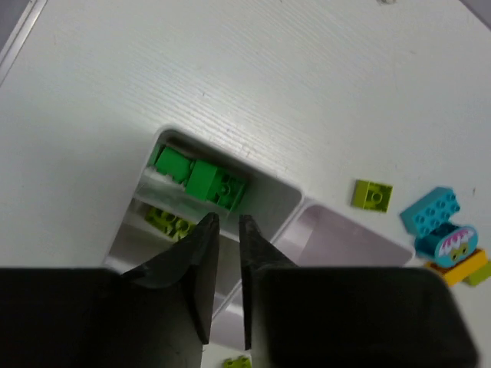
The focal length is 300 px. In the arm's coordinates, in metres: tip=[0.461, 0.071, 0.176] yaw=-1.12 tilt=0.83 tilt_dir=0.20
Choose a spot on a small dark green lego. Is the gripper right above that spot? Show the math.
Small dark green lego: pixel (372, 195)
Where the gripper would land: (199, 195)
Gap right in the picture ≈ 0.189 m
Gap up in the picture ≈ -0.008 m
Picture right, in the arm's axes = (cos(yaw), sin(yaw)) = (cos(-1.12), sin(-1.12)) = (0.436, -0.900)
Picture up, in the arm's axes = (-sin(yaw), cos(yaw)) = (0.900, 0.436)
Move = gap right × picture right + gap up × picture up = 0.189 × (0.436, -0.900) + (-0.008) × (0.900, 0.436) = (0.075, -0.174) m
Goal = tip + move = (0.461, 0.071) + (0.075, -0.174) = (0.536, -0.103) m
Length of the move = √(0.075² + (-0.174)²) = 0.189 m
Lined up (within 0.02 m)? 0.189 ≥ 0.02, so no
